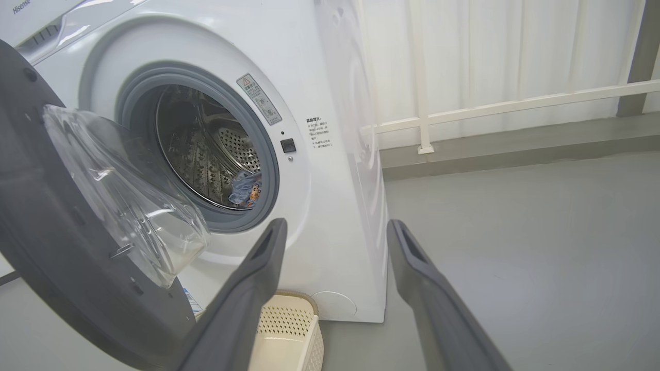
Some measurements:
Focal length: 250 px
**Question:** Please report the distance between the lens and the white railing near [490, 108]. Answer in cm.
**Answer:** Close to 112.2cm.

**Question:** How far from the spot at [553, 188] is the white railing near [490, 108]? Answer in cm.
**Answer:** It comes to 44.7cm.

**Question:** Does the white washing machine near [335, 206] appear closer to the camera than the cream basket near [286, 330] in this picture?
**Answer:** Yes

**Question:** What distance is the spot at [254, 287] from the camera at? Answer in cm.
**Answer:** Somewhere near 7.9cm.

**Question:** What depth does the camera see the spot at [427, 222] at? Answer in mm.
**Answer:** Estimated at 916mm.

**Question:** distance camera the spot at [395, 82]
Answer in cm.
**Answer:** Depth: 119.2cm.

